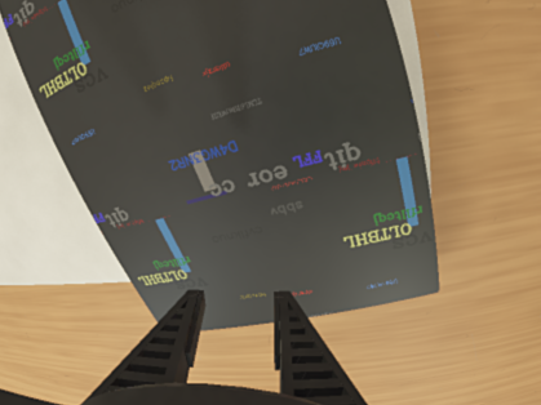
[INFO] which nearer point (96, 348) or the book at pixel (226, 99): book at pixel (226, 99)
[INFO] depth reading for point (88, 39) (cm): 13.3
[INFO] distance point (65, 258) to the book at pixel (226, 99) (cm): 16.9
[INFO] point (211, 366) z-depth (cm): 25.6
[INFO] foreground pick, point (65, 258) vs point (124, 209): point (124, 209)
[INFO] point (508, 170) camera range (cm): 15.7
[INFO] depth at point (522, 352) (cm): 21.3
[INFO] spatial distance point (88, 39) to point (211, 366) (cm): 23.3
